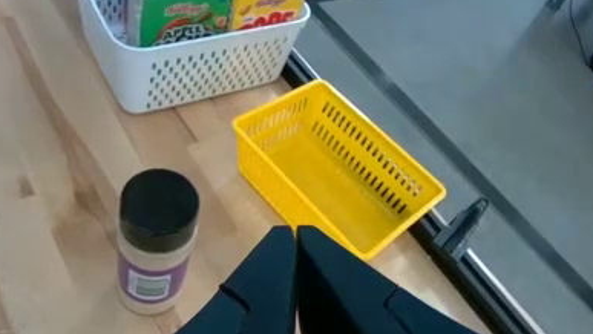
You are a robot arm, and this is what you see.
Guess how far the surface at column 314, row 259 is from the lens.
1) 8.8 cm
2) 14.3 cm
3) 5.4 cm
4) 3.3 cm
1)
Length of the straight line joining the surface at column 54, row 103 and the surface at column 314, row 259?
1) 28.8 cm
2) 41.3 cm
2)
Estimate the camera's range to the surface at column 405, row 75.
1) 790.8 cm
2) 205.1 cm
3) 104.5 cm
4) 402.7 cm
2)
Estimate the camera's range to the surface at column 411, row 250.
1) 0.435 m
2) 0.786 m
1)
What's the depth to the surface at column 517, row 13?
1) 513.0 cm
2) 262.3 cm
2)
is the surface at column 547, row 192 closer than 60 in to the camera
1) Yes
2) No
2)
